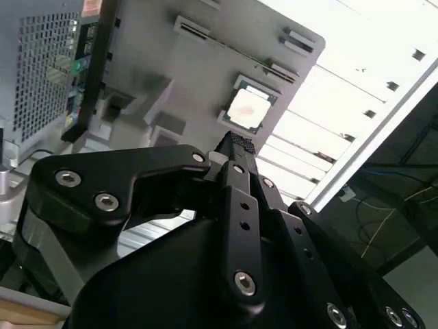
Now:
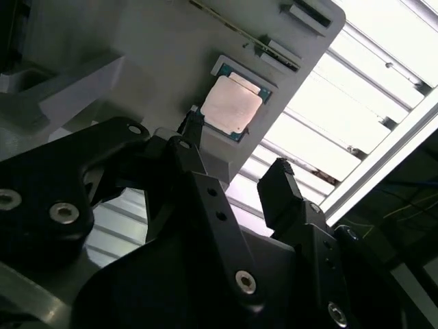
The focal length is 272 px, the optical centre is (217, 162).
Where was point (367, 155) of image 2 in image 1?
[355, 138]
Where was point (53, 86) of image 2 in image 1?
[144, 107]
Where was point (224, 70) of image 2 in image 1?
[243, 85]
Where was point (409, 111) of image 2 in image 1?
[384, 103]
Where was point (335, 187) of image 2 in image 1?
[332, 165]
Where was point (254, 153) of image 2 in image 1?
[267, 142]
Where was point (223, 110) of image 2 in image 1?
[243, 112]
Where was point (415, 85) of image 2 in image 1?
[386, 84]
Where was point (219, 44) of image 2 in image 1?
[238, 67]
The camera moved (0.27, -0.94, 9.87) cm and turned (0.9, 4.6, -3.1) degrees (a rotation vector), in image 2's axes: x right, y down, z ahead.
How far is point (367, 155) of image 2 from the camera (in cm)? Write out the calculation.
In image 1: (355, 138)
Lens distortion: small
Without the rotation = (355, 138) rotated by (-0.9, -4.6, 3.1) degrees = (329, 150)
Shift in x = 329 − 367 = -38 px
Pixels from centre = 329 − 217 = 112 px
Depth = (focal length × move right − pixels from centre × move ahead) / shift = (272 × 0.27 − 112 × 9.87) / (-38) = (73.44 − 1105.44) / (-38) = -1032 / (-38) = 27.2 cm
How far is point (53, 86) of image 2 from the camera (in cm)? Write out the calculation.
In image 1: (144, 107)
Lens distortion: small
Without the rotation = (144, 107) rotated by (-0.9, -4.6, 3.1) degrees = (123, 106)
Shift in x = 123 − 53 = 70 px
Pixels from centre = 123 − 217 = -94 px
Depth = (focal length × move right − pixels from centre × move ahead) / shift = (272 × 0.27 − (-94) × 9.87) / 70 = (73.44 − (-927.78)) / 70 = 1001.22 / 70 = 14.3 cm
